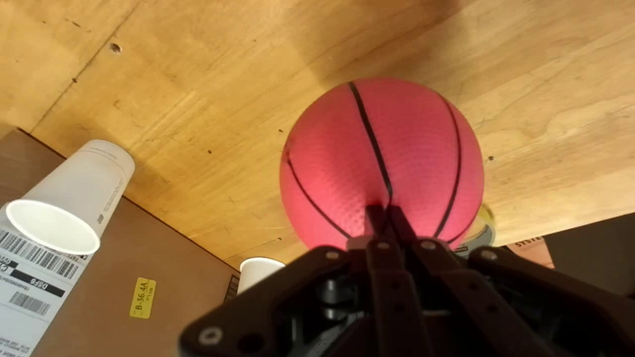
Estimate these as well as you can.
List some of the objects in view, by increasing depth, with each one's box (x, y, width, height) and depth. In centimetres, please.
red basketball: [280, 78, 204, 170]; 16.9 cm
white paper cup: [5, 140, 130, 114]; 34.2 cm
brown cardboard box: [0, 131, 238, 226]; 40.7 cm
clear tape roll: [454, 204, 42, 53]; 43.7 cm

